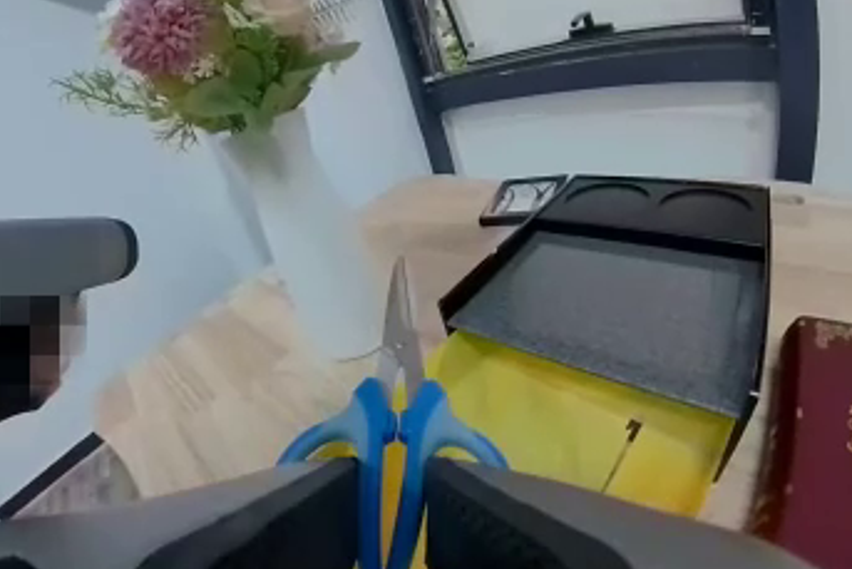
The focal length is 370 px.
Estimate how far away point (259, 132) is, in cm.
27.2
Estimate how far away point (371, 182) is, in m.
1.045
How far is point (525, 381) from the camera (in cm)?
27.5
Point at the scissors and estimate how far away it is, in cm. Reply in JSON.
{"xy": [428, 426], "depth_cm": 12.1}
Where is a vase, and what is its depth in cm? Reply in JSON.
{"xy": [314, 232], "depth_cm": 31.8}
